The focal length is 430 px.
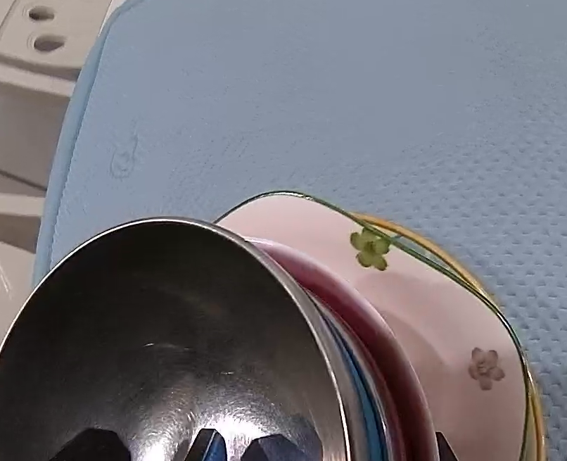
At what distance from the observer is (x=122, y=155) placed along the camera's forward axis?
0.318 meters

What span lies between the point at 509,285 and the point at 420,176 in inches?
2.53

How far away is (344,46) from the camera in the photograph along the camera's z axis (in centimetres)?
24.0

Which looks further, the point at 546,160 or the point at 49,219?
the point at 49,219

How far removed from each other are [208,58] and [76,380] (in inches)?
9.86

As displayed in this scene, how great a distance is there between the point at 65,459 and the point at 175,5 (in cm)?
38.4

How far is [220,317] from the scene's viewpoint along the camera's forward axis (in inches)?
4.64

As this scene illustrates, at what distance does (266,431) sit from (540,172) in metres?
0.153

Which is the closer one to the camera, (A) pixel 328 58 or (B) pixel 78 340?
(B) pixel 78 340

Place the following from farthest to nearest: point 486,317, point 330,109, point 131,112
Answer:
point 131,112 → point 330,109 → point 486,317

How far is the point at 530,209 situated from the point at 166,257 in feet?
0.473

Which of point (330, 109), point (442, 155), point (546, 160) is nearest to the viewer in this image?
point (546, 160)

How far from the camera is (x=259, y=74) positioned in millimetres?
267

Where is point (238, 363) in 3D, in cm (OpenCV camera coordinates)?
(-1.3, 3.7, 11.8)

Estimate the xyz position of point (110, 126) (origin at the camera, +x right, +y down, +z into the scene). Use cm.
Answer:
(-14.5, -9.4, 34.3)

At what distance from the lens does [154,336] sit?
124 mm

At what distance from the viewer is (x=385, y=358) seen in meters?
0.100

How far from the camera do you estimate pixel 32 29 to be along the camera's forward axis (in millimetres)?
484

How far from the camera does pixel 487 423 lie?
104mm

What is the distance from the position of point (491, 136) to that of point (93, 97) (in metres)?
0.351

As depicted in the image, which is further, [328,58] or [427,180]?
[328,58]

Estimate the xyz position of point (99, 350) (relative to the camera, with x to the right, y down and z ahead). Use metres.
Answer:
(-0.059, 0.035, 0.124)

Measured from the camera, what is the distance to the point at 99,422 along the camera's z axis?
0.396 feet
